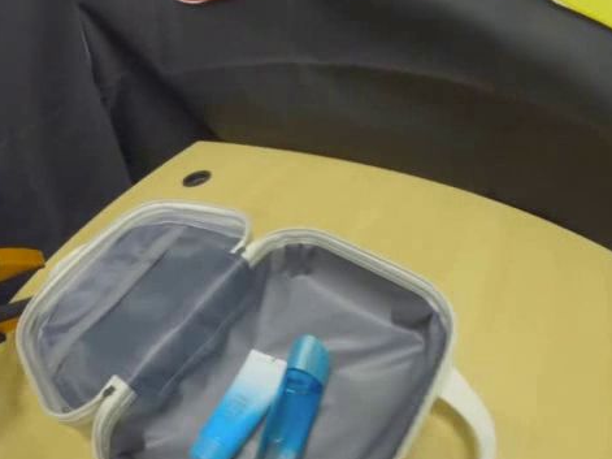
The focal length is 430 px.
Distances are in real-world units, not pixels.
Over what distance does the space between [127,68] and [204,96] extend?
143 millimetres

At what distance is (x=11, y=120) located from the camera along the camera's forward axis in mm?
654

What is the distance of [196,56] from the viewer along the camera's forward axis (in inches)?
24.12

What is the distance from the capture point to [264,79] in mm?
646

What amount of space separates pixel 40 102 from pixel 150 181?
0.289m

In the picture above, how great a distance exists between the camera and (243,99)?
66.7cm

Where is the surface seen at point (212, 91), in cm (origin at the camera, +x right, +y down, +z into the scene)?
(-14.3, -26.5, 65.7)

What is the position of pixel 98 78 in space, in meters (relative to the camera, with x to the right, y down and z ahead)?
(-0.331, -0.319, 0.623)

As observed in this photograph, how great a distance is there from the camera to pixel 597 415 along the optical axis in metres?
0.305

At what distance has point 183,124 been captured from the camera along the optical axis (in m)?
0.695

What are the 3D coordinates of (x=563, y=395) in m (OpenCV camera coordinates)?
(0.252, 0.159, 0.328)

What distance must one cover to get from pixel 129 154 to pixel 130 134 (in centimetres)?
4.6

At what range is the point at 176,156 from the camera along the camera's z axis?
740 mm

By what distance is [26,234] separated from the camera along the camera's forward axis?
2.726ft

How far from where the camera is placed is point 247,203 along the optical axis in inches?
22.81
